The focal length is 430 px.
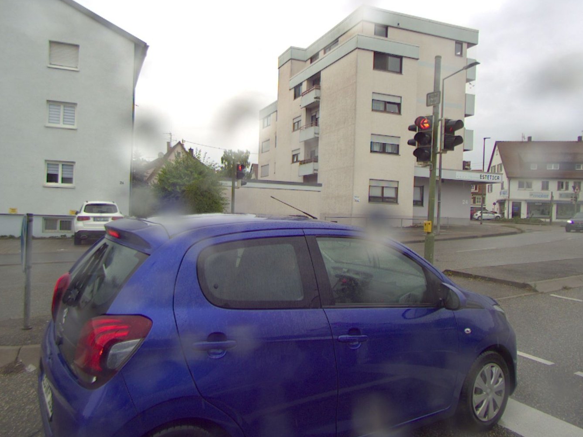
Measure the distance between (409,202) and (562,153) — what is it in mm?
53632

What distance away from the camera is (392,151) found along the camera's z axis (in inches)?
1230

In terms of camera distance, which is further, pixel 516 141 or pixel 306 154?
pixel 516 141

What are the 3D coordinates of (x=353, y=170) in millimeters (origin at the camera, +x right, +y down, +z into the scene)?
(4132, -3126, 29875)

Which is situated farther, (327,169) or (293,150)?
(293,150)

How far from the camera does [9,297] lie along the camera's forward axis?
1779 cm

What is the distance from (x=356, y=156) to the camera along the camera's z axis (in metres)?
29.9

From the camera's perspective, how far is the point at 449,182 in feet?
117

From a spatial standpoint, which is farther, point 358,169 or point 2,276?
point 358,169

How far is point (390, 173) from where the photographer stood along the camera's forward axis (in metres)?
31.1

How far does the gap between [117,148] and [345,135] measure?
16.3m

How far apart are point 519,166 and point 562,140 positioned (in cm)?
972

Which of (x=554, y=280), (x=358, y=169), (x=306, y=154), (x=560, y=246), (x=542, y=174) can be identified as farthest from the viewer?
(x=542, y=174)

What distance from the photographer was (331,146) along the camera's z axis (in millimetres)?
32196

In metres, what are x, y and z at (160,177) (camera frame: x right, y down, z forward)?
(-5.70, -1.71, 18.12)

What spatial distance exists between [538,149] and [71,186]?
2941 inches

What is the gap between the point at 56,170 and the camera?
61.7ft

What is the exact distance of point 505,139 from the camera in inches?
2998

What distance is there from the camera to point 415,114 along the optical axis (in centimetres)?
802

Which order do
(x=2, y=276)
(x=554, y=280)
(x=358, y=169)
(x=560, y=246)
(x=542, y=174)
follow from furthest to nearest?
1. (x=542, y=174)
2. (x=358, y=169)
3. (x=2, y=276)
4. (x=560, y=246)
5. (x=554, y=280)

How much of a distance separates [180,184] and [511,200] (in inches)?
2660

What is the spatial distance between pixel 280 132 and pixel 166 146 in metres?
32.0

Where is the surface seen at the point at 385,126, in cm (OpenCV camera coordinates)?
(649, -623, 3088)
